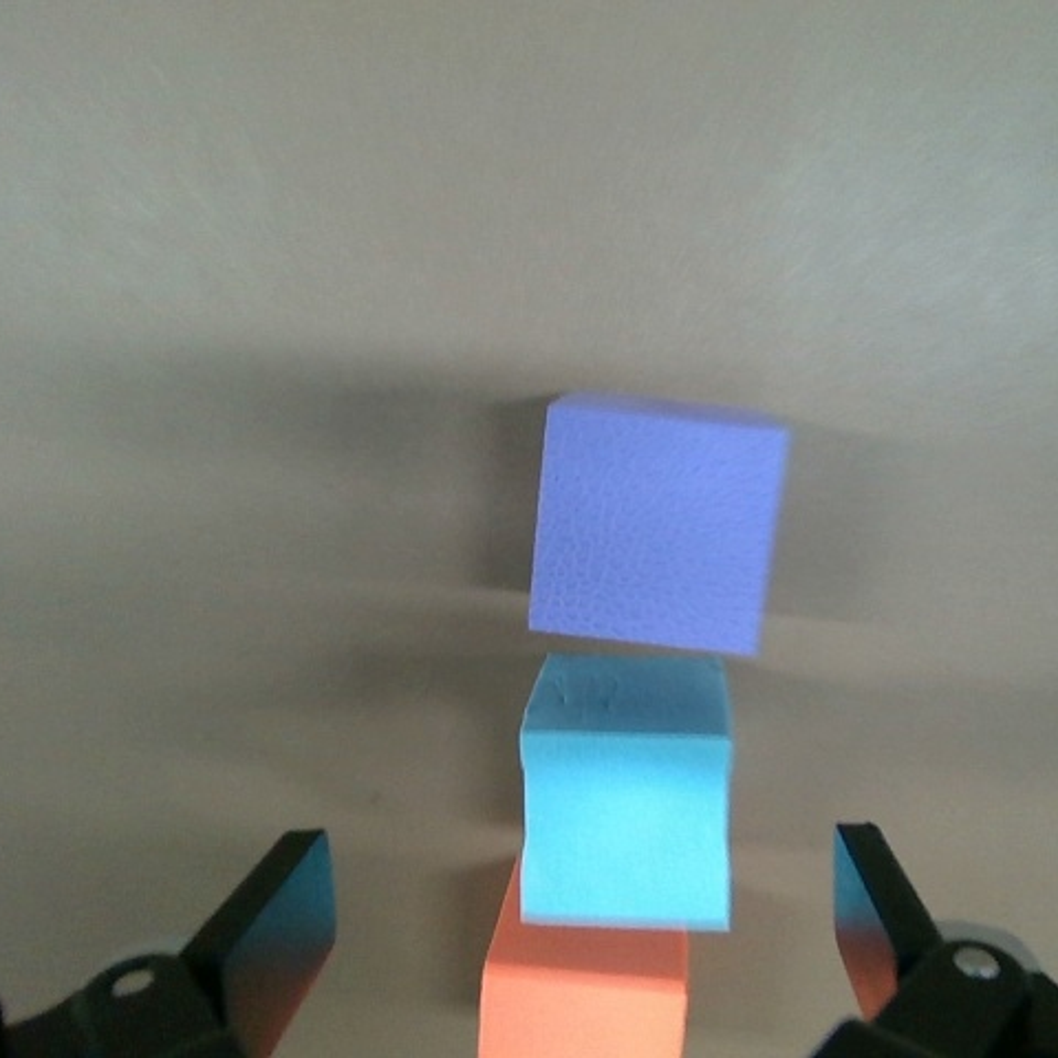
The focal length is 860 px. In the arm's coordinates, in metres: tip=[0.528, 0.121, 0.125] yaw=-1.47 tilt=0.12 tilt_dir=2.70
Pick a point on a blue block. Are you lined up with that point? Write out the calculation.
Blue block: pixel (624, 816)
Going straight down, the gripper lands at: (613, 701)
Gap right in the picture ~ 0.003 m
Gap up in the picture ~ -0.026 m
Picture right, in the arm's axes = (cos(yaw), sin(yaw)) = (cos(-1.47), sin(-1.47)) = (0.101, -0.995)
Picture up, in the arm's axes = (-sin(yaw), cos(yaw)) = (0.995, 0.101)
Move = gap right * picture right + gap up * picture up = 0.003 * (0.101, -0.995) + (-0.026) * (0.995, 0.101) = (-0.026, -0.006) m
Target = tip + move = (0.528, 0.121) + (-0.026, -0.006) = (0.502, 0.115) m
Length of the move = sqrt((-0.026)**2 + (-0.006)**2) = 0.027 m
Lined up (within 0.02 m)? 0.027 >= 0.02, so no
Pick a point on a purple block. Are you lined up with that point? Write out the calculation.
Purple block: pixel (657, 525)
Going straight down, the gripper lands at: (613, 701)
Gap right in the picture ~ 0.012 m
Gap up in the picture ~ 0.047 m
Picture right, in the arm's axes = (cos(yaw), sin(yaw)) = (cos(-1.47), sin(-1.47)) = (0.101, -0.995)
Picture up, in the arm's axes = (-sin(yaw), cos(yaw)) = (0.995, 0.101)
Move = gap right * picture right + gap up * picture up = 0.012 * (0.101, -0.995) + 0.047 * (0.995, 0.101) = (0.048, -0.007) m
Target = tip + move = (0.528, 0.121) + (0.048, -0.007) = (0.576, 0.114) m
Length of the move = sqrt(0.048**2 + (-0.007)**2) = 0.049 m
Lined up (within 0.02 m)? 0.049 >= 0.02, so no
